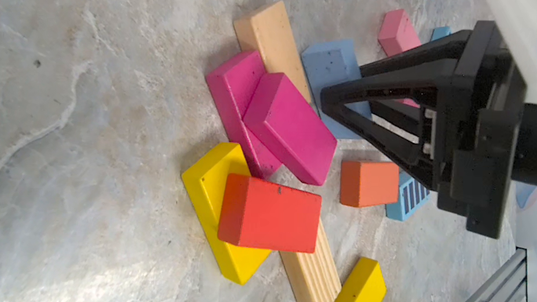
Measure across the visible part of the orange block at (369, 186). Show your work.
Physical size ≈ 2.9 cm
Endpoints: (369, 205), (370, 162)
Size in the image = √((370 − 369)² + (205 − 162)²) = 43 px
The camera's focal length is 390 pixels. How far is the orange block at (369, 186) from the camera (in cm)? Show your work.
Depth = focal length × physical size / size in the image = 390 × 2.9 / 43 = 26.3 cm
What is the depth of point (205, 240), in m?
0.198
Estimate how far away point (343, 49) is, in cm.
24.1
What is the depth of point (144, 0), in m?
0.176
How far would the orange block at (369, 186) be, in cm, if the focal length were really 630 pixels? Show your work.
Depth = focal length × physical size / size in the image = 630 × 2.9 / 43 = 42.5 cm
